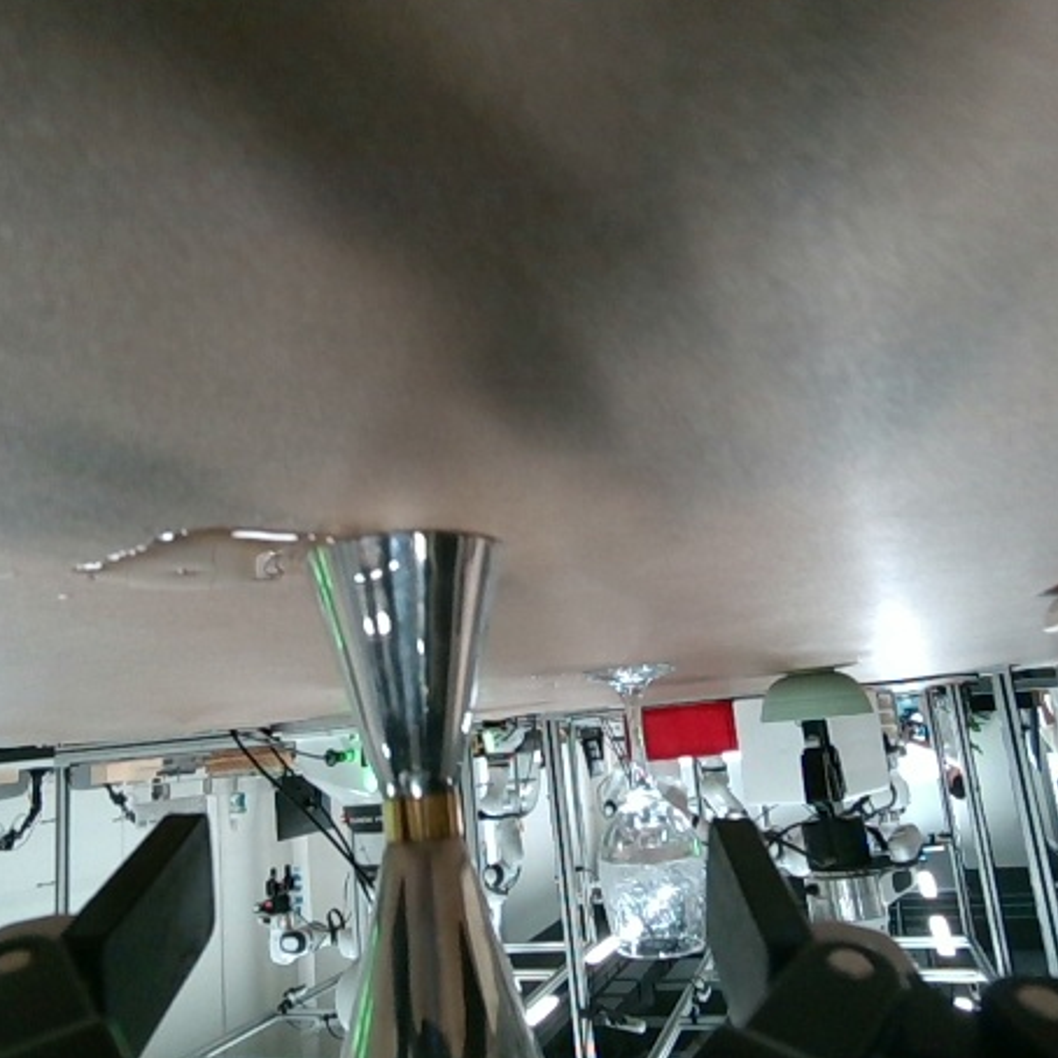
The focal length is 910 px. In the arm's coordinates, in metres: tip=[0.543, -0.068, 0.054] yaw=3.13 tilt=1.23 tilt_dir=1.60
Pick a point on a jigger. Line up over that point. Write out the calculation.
Jigger: pixel (439, 1014)
Spot straight below the gripper: (458, 875)
Offset right in the picture ~ -0.005 m
Offset up in the picture ~ 0.005 m (as if seen from straight overhead; perspective puts the point's pixel below the landing spot)
Picture right, in the arm's axes = (cos(yaw), sin(yaw)) = (cos(3.13), sin(3.13)) = (-1.000, 0.012)
Picture up, in the arm's axes = (-sin(yaw), cos(yaw)) = (-0.012, -1.000)
Move = offset right * picture right + offset up * picture up = -0.005 * (-1.000, 0.012) + 0.005 * (-0.012, -1.000) = (0.005, -0.005) m
New position = tip + move = (0.543, -0.068) + (0.005, -0.005) = (0.548, -0.073) m
Distance to move = sqrt(0.005**2 + (-0.005)**2) = 0.007 m
Lined up to begin with (within 0.02 m)? 0.007 < 0.02, so yes
